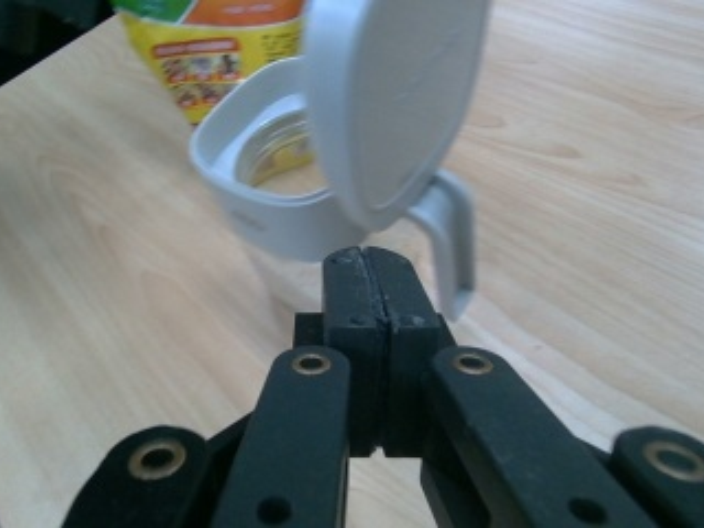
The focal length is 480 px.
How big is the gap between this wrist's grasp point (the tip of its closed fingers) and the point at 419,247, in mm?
158

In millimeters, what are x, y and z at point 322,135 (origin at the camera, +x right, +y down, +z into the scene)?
(-7, -31, 113)

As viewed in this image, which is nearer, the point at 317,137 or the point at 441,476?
the point at 441,476

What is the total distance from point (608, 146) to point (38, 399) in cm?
35.2

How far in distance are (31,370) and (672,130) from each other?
1.284 feet

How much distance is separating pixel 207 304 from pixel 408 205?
0.501ft

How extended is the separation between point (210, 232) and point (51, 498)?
16.3 cm

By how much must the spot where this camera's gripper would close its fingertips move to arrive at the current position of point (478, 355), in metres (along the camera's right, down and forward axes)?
(0.017, 0.008, -0.038)

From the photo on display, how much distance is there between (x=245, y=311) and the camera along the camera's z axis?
0.855 ft

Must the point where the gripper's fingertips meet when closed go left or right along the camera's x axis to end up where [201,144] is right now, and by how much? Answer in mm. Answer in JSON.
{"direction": "left", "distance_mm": 62}

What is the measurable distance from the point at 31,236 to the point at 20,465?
0.16 metres

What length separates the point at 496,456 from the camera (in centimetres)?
5.5

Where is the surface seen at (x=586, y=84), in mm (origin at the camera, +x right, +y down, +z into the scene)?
(151, -116, 316)

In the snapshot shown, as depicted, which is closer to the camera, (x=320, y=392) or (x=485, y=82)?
(x=320, y=392)

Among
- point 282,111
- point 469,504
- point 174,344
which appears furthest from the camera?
point 174,344

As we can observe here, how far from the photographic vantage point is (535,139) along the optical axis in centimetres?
29.7

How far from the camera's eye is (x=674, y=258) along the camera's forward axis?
240mm

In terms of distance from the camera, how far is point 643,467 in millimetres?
55

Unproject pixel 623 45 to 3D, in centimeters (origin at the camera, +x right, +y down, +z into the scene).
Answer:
(18.3, -14.8, 33.2)

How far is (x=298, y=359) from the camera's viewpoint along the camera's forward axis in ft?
0.24

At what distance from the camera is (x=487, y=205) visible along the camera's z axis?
275 mm

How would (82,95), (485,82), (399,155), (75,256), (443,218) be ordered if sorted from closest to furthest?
(399,155) → (443,218) → (75,256) → (485,82) → (82,95)

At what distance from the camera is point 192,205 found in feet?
1.02

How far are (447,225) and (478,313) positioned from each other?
8.1 cm

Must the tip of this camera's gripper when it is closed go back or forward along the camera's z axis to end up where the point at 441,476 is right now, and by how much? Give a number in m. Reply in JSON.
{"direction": "back", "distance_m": 0.039}

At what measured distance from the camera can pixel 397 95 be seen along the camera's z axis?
0.12 metres

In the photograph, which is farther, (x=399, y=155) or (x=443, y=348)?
(x=399, y=155)
